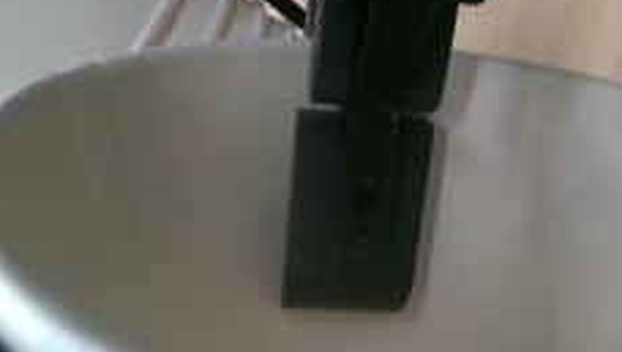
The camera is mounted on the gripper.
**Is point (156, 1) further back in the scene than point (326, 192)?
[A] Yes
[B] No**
A

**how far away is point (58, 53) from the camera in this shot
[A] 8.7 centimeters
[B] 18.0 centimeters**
B

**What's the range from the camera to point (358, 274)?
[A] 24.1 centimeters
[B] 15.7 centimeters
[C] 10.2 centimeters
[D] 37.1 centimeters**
C

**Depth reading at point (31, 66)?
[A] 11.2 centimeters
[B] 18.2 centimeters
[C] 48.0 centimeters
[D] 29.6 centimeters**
B

